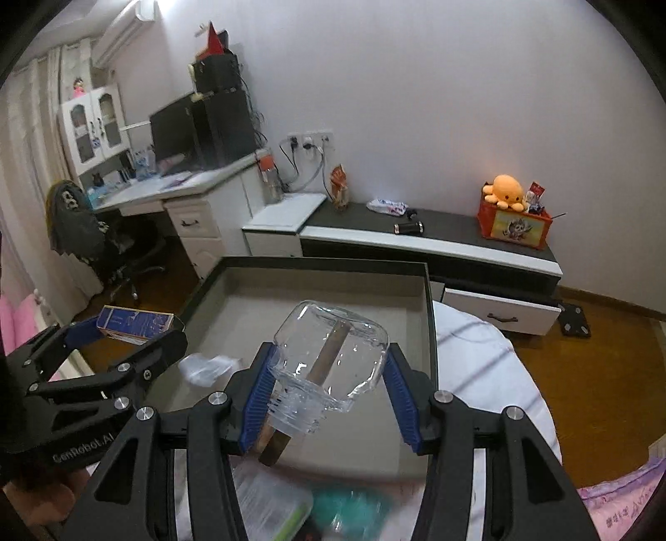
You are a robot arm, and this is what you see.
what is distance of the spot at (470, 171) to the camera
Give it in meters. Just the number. 0.982
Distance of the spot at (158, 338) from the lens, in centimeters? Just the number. 11.2
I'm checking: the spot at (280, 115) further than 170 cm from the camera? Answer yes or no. no
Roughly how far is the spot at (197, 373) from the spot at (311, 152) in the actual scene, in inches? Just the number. 48.9
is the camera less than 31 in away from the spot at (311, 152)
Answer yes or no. no
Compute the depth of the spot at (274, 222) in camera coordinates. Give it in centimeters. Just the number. 116.2
